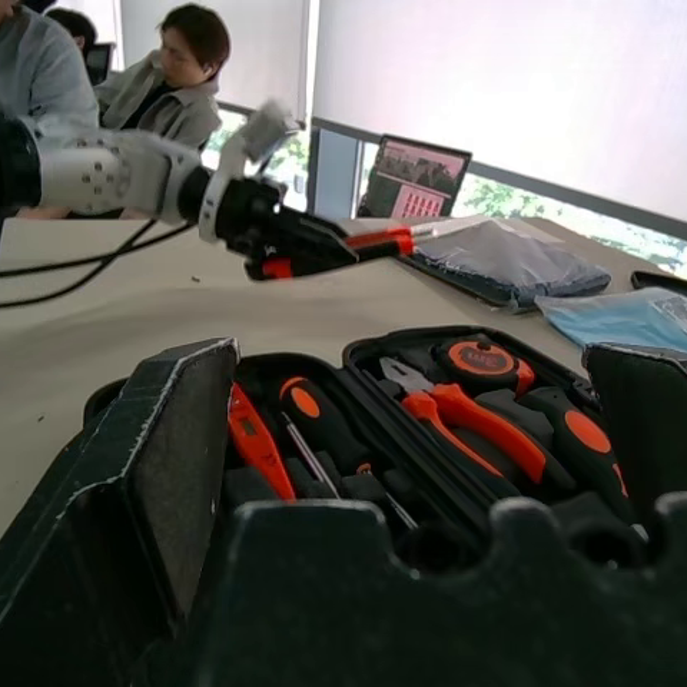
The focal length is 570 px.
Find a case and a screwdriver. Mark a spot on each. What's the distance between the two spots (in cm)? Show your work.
Case: pixel (150, 566), depth ~ 6.2 cm
Screwdriver: pixel (254, 442), depth ~ 28.9 cm
Gap in the image plane ~ 4.5 cm
Depth gap = 28.9 - 6.2 = 22.7 cm
Distance = sqrt(gap in the image plane**2 + depth gap**2) = sqrt(4.5**2 + 22.7**2) = 23.1 cm
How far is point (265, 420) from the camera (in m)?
0.318
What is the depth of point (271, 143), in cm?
42.3
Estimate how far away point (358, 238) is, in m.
0.449
